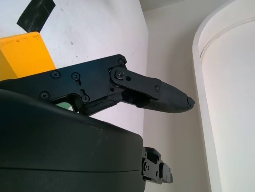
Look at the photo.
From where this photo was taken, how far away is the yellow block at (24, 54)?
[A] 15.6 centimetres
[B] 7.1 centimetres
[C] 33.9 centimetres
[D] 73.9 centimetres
[A]
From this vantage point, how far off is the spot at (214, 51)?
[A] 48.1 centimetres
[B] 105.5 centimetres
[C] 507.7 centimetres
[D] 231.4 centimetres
[B]
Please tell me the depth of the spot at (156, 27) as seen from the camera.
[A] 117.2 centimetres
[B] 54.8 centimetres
[A]
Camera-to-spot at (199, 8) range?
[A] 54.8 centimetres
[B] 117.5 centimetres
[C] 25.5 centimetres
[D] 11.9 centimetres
[B]
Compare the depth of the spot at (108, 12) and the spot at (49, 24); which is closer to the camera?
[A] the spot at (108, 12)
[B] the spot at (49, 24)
[B]
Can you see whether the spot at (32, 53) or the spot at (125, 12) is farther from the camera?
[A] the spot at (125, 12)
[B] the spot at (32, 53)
[A]
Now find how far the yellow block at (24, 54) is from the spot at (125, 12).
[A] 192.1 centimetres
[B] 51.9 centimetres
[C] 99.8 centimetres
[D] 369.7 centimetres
[B]
